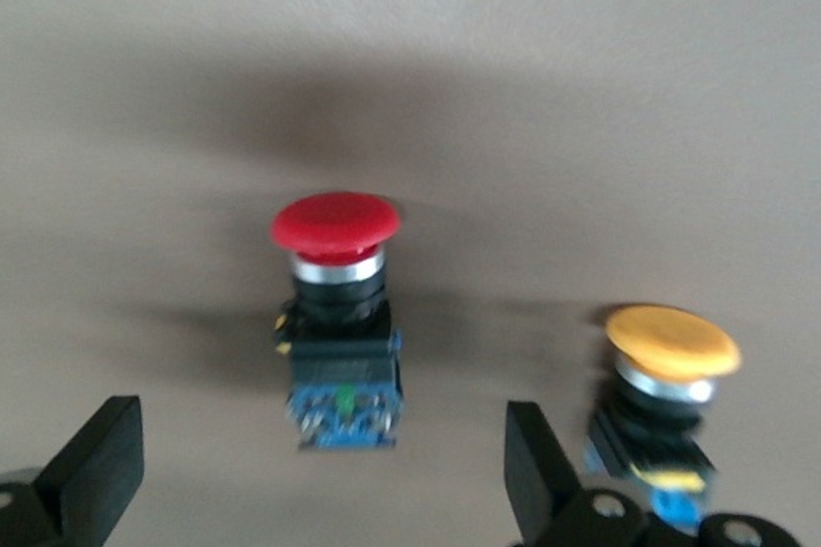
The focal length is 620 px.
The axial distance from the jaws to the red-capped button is 2.7 centimeters.
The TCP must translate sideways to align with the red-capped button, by 0.2 centimeters right.
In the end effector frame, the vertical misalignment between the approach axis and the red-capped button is 4.6 centimeters up.
